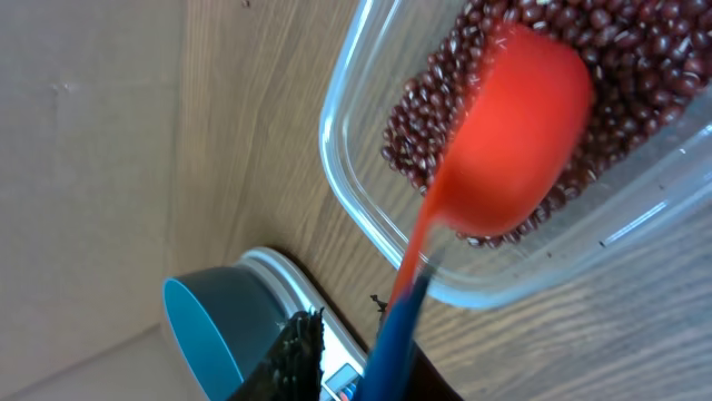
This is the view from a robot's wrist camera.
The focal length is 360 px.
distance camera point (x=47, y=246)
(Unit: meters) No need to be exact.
About 0.51 m
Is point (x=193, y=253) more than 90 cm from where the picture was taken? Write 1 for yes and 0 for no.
0
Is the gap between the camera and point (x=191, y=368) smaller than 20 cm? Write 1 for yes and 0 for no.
0
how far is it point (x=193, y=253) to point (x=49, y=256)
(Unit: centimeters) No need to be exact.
About 20 cm
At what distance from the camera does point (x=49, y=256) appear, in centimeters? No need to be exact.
About 53 cm
